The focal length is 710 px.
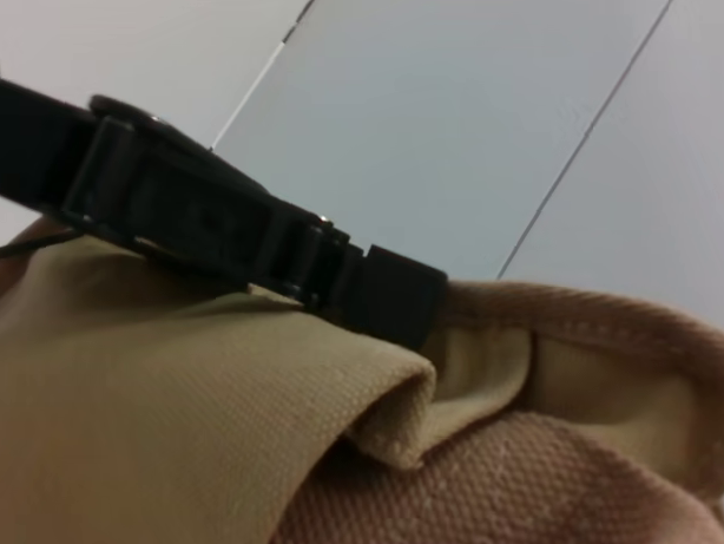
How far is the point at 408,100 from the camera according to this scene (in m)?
0.706

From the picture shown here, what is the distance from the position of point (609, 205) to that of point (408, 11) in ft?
1.095

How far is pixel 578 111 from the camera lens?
0.588 metres

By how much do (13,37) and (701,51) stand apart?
60.7cm

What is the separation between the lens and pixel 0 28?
67.7 centimetres

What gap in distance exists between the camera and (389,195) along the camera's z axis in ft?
2.209

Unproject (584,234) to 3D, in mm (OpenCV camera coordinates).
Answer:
(171, -29, 547)

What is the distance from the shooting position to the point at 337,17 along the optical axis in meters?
0.815

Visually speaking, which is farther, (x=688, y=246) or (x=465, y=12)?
(x=465, y=12)

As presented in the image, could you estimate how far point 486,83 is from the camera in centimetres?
65.5

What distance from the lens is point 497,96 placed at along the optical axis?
0.643m

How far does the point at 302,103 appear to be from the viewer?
0.801 metres

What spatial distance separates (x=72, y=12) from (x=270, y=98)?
0.727ft

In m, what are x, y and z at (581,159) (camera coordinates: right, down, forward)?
(0.176, -0.090, 0.570)

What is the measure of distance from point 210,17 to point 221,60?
0.050 metres

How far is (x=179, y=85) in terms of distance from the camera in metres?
0.818

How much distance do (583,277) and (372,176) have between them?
0.806ft

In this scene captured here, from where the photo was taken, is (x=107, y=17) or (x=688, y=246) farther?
(x=107, y=17)

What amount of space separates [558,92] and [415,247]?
0.585ft

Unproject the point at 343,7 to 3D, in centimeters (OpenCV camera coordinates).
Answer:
(-2.1, -30.0, 81.6)
